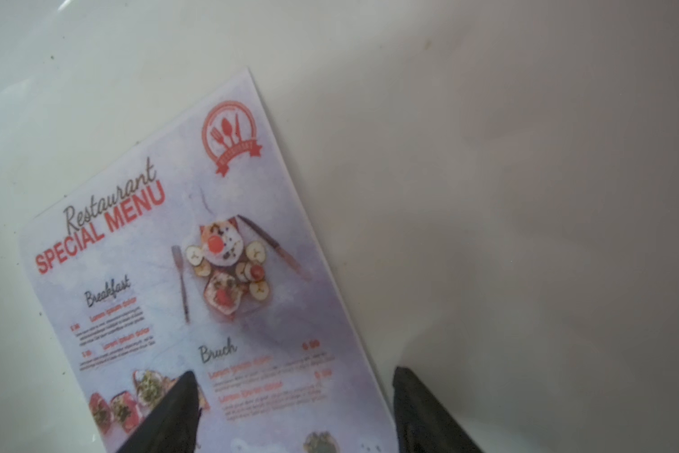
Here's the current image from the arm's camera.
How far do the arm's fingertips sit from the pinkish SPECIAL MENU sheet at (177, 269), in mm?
60 millimeters
